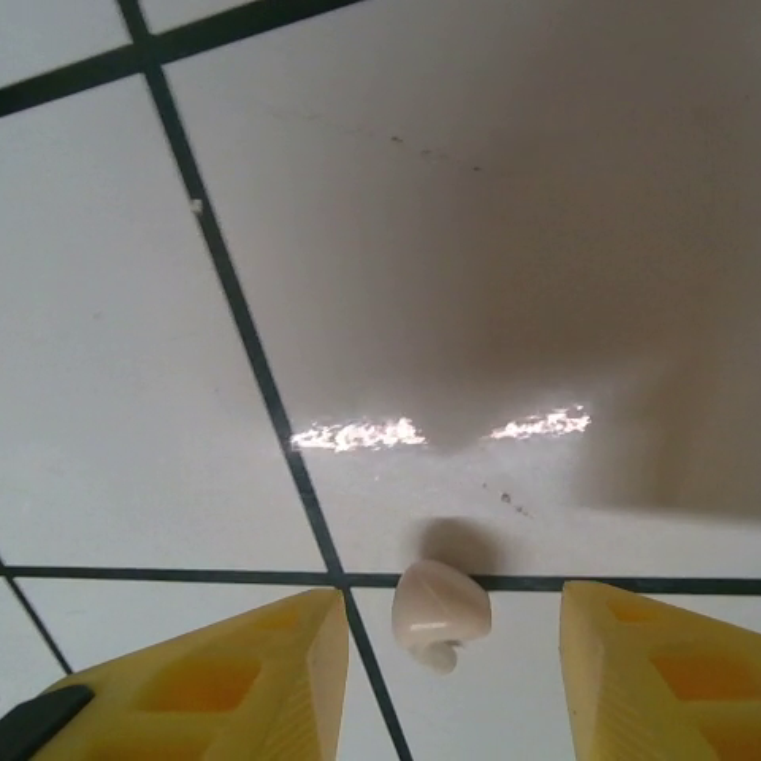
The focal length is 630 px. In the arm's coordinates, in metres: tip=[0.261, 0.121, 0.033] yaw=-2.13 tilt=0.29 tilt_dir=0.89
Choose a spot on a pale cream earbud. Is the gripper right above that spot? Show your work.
Pale cream earbud: pixel (439, 606)
Where the gripper would land: (485, 524)
Error right in the image ≈ -0.006 m
Error up in the image ≈ -0.012 m
Image right, in the arm's axes = (cos(yaw), sin(yaw)) = (cos(-2.13), sin(-2.13)) = (-0.531, -0.848)
Image up, in the arm's axes = (-sin(yaw), cos(yaw)) = (0.848, -0.531)
Move = error right × image right + error up × image up = -0.006 × (-0.531, -0.848) + (-0.012) × (0.848, -0.531) = (-0.007, 0.011) m
Target = tip + move = (0.261, 0.121) + (-0.007, 0.011) = (0.254, 0.132) m
Length of the move = √((-0.007)² + 0.011²) = 0.013 m
Lined up (within 0.02 m)? 0.013 < 0.02, so yes
